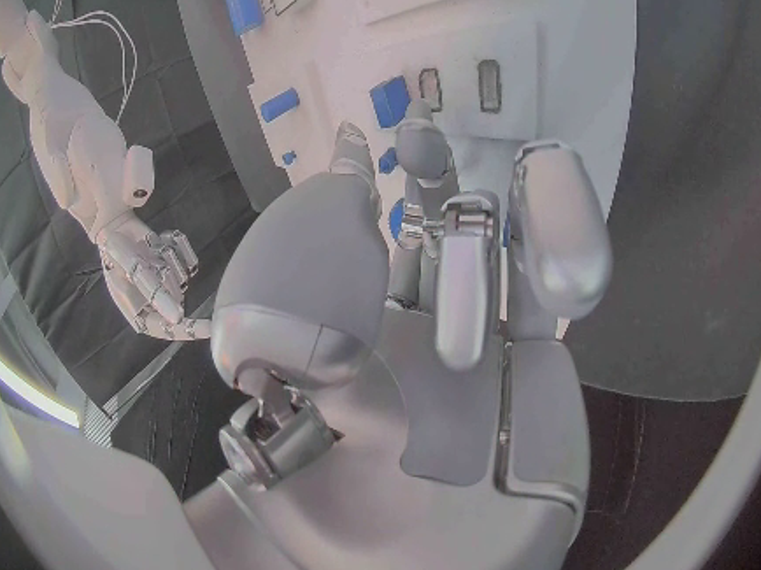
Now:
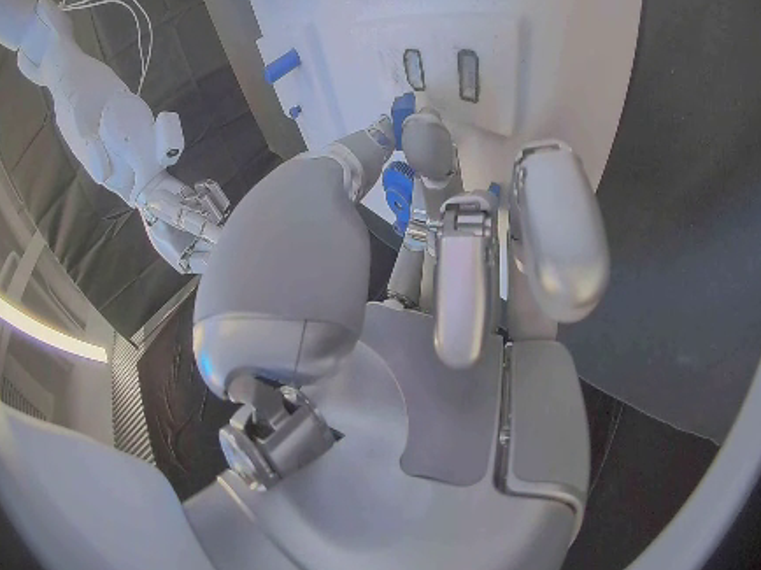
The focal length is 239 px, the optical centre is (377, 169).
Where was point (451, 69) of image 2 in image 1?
[471, 83]
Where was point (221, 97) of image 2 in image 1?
[203, 156]
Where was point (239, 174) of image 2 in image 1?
[218, 238]
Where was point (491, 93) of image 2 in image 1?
[514, 101]
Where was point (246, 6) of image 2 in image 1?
[239, 50]
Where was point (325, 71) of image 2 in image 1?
[325, 109]
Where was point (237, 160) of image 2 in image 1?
[218, 223]
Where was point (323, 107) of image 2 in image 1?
[322, 149]
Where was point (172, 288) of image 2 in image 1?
[145, 357]
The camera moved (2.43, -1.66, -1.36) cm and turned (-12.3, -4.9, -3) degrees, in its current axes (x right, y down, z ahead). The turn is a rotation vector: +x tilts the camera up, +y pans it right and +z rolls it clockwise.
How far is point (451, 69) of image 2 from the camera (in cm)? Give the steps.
In image 1: (471, 83)
Lens distortion: too large to triangulate
Depth by eye ~ 12.1 cm
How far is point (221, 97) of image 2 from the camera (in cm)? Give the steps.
In image 1: (203, 156)
Lens distortion: too large to triangulate
Depth by eye ~ 94.5 cm
